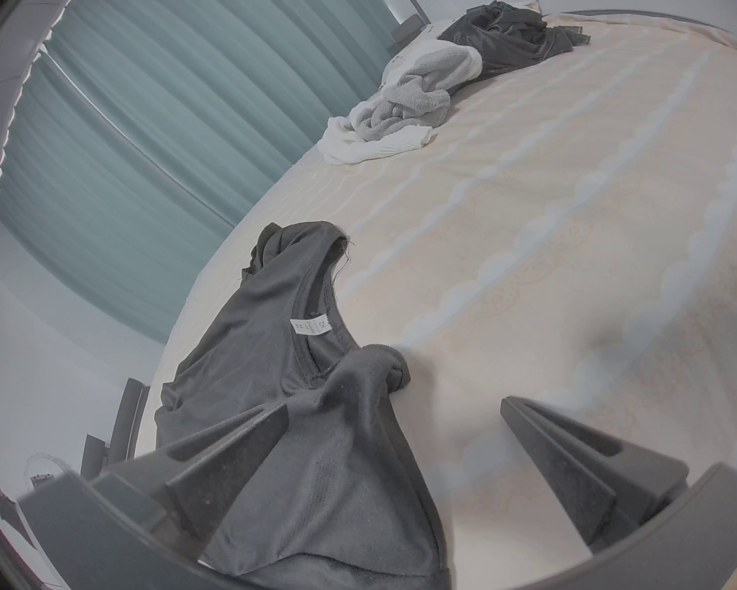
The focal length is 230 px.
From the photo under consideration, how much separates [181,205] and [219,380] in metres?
1.702

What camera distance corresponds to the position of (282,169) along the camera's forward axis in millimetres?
1381

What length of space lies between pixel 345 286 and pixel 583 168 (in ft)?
0.674

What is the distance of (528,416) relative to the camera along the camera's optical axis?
0.212ft

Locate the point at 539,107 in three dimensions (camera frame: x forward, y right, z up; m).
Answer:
(0.160, 0.172, 0.192)

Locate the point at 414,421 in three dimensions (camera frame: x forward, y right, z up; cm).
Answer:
(10.8, 2.2, -6.4)

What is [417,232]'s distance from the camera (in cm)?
18.1

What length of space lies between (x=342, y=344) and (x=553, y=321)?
134mm

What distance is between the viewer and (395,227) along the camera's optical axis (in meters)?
0.203

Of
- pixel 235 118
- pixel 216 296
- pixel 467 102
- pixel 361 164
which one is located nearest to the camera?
pixel 467 102

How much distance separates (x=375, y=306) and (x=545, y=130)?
213 mm

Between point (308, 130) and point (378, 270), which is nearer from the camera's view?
point (378, 270)

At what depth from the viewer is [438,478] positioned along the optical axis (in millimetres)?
86

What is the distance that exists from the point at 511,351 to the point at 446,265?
69 mm

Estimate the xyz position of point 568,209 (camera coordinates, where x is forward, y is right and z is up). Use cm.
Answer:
(10.3, 11.6, 5.0)

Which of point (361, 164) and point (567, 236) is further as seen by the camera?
point (361, 164)

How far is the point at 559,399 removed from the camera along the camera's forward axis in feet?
0.232

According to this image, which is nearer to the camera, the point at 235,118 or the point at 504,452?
the point at 504,452

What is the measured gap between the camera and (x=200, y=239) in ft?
5.003

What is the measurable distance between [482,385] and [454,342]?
0.027 metres

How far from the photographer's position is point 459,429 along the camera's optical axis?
3.64 inches

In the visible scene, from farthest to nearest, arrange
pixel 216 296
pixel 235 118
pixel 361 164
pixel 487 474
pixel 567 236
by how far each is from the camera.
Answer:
pixel 235 118
pixel 216 296
pixel 361 164
pixel 567 236
pixel 487 474

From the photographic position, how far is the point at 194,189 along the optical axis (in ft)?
4.239
